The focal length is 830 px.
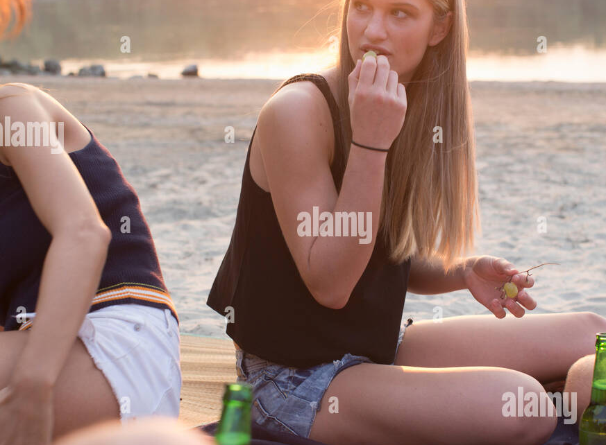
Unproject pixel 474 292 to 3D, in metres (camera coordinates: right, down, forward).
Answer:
(0.72, 0.29, 3.48)

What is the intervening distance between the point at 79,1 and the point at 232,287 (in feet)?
174

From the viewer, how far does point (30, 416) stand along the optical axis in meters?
2.30

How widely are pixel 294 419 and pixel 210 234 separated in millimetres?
4580

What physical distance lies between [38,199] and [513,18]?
36627 millimetres

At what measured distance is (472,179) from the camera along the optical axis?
343 centimetres

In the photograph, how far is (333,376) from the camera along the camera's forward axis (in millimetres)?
2991

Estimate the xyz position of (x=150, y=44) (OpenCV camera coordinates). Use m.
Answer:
(-5.57, -6.52, 31.20)

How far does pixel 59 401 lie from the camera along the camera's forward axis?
2.46 m

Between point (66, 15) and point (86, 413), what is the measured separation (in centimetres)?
4481

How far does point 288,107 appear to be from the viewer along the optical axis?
293 centimetres

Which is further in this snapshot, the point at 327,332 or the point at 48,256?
the point at 327,332

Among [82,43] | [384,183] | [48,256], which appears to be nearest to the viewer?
[48,256]

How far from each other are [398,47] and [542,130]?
1031 centimetres

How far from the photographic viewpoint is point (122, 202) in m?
2.86

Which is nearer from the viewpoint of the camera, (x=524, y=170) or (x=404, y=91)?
(x=404, y=91)

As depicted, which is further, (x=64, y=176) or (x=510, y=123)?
(x=510, y=123)

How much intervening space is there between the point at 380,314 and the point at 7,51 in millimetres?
29420

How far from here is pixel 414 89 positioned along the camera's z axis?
134 inches

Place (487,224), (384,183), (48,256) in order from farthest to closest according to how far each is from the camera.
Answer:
(487,224), (384,183), (48,256)

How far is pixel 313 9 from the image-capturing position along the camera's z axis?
42.0 m

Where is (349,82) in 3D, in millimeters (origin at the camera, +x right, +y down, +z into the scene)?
(160, -479, 2871)

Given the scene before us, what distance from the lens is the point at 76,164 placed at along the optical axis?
2815mm
